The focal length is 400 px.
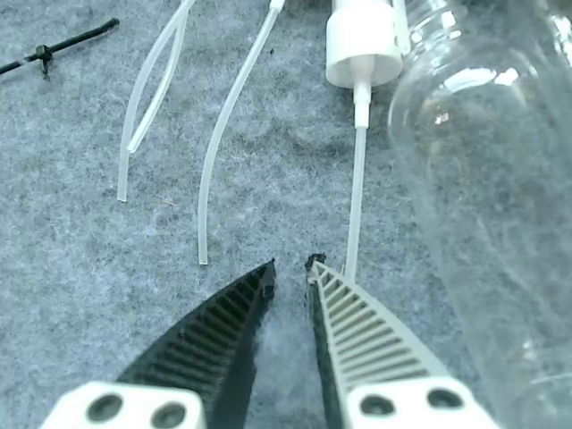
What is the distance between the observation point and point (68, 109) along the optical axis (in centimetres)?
16.1

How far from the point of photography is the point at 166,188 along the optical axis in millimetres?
149

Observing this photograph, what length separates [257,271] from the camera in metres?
0.13

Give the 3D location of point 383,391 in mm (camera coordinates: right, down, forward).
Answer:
(18, 33, 75)

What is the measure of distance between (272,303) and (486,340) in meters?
0.07

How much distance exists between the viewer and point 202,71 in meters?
0.15

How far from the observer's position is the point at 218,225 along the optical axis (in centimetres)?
14.4

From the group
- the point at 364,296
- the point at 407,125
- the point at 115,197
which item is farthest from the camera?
the point at 115,197

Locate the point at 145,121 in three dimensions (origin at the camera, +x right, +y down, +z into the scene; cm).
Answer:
(-5.3, -3.5, 15.2)

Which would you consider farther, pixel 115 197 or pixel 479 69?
pixel 115 197

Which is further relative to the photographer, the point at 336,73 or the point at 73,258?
the point at 73,258

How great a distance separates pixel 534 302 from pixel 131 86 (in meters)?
0.16

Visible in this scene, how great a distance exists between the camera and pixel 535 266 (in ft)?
0.40

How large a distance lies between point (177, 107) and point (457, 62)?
0.10m

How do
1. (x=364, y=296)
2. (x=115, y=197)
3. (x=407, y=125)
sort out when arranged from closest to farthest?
1. (x=364, y=296)
2. (x=407, y=125)
3. (x=115, y=197)

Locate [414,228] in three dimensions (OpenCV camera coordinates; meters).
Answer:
(0.041, 0.005, 0.129)

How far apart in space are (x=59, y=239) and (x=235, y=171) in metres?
0.08

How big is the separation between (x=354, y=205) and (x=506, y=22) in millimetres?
73

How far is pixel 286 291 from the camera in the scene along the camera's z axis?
0.450ft

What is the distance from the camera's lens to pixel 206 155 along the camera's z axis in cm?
14.6

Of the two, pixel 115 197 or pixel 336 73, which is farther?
pixel 115 197

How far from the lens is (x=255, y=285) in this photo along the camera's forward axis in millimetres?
122

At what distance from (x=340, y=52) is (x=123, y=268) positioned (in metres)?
0.11
